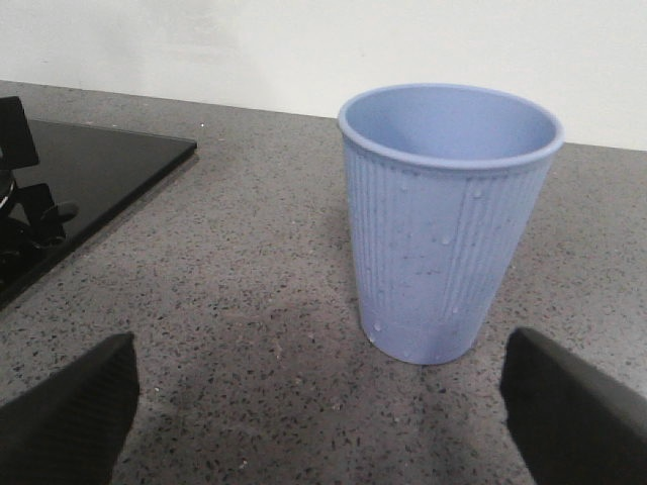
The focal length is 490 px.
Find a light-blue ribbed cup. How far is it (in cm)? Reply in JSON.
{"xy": [435, 285], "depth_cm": 17.9}
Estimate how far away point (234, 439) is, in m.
0.192
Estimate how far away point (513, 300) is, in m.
0.260
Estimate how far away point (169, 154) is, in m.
0.390
